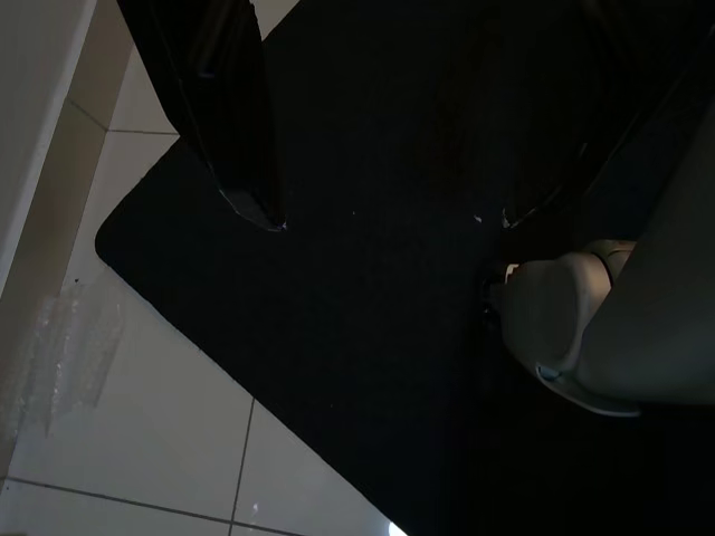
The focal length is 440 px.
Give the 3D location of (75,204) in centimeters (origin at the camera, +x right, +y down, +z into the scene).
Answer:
(-47.3, -12.1, 72.7)

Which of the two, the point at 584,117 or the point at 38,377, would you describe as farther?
the point at 38,377

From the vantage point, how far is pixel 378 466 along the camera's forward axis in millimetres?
594

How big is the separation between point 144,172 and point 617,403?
758 mm

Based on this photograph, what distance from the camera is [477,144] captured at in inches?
26.48

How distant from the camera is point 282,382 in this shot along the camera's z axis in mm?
634

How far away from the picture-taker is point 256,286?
670mm

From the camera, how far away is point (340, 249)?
66.6cm

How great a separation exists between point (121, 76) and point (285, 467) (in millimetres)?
741

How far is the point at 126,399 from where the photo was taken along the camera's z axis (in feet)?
2.149

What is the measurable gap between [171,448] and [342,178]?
476mm

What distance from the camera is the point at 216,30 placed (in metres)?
0.066

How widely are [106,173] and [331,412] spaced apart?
0.561 m

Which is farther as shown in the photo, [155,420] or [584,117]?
[155,420]

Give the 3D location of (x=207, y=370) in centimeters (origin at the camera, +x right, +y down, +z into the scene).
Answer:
(-22.5, 13.8, 65.1)

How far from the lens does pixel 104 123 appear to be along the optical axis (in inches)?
30.44

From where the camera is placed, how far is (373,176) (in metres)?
0.685

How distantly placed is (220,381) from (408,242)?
343mm

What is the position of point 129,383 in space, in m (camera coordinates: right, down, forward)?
(-0.347, 0.160, 0.659)

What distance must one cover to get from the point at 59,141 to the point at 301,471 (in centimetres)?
63.0
